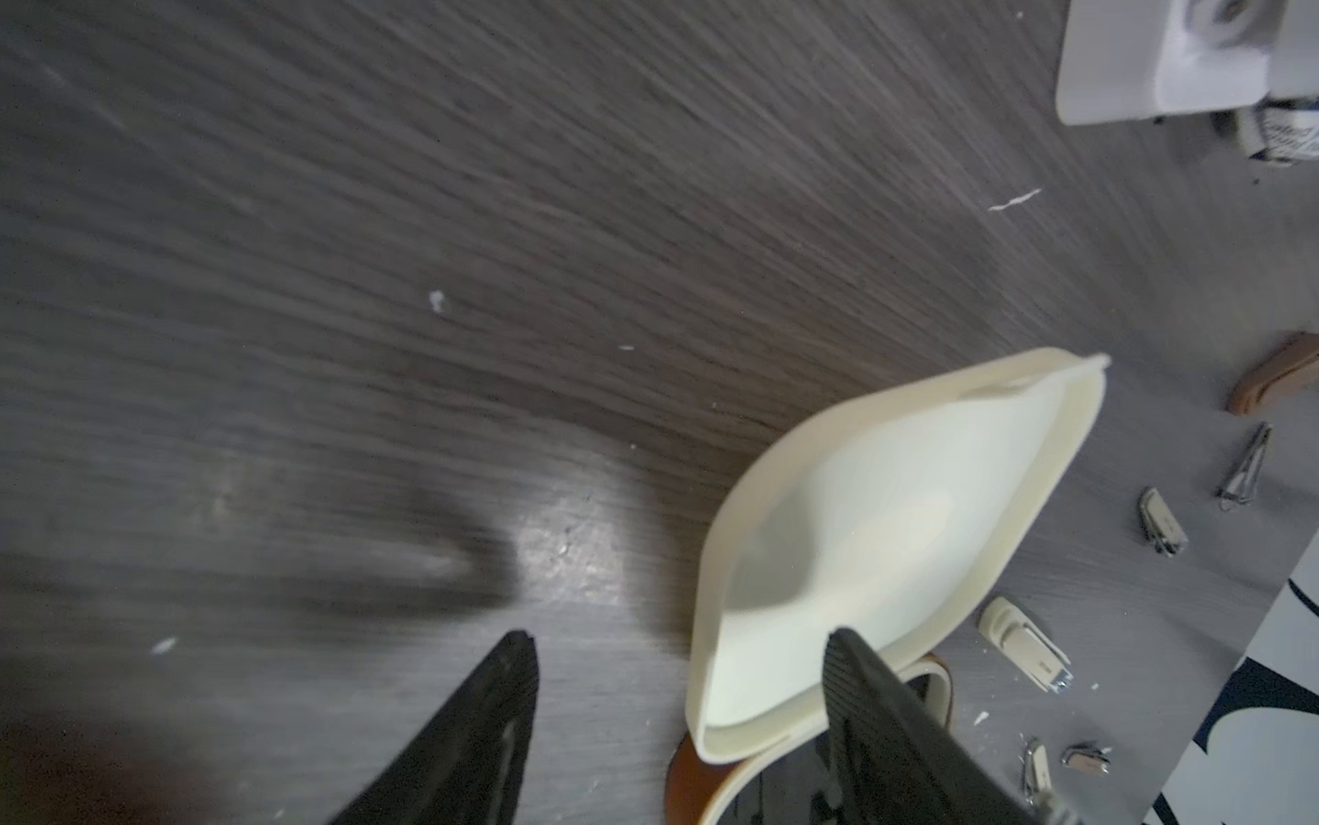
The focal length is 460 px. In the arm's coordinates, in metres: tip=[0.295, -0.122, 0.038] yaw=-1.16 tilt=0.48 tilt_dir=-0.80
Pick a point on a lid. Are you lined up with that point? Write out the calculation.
Lid: pixel (867, 528)
Going straight down, the gripper lands at: (628, 585)
Offset right in the picture ≈ 0.052 m
Offset up in the picture ≈ 0.016 m
Picture right, in the arm's axes = (cos(yaw), sin(yaw)) = (cos(-1.16), sin(-1.16)) = (0.399, -0.917)
Picture up, in the arm's axes = (-sin(yaw), cos(yaw)) = (0.917, 0.399)
Move = offset right · picture right + offset up · picture up = 0.052 · (0.399, -0.917) + 0.016 · (0.917, 0.399) = (0.035, -0.041) m
Goal = tip + move = (0.295, -0.122) + (0.035, -0.041) = (0.330, -0.163) m
Distance to move = √(0.035² + (-0.041)²) = 0.054 m
Lined up (within 0.02 m)? 0.054 ≥ 0.02, so no
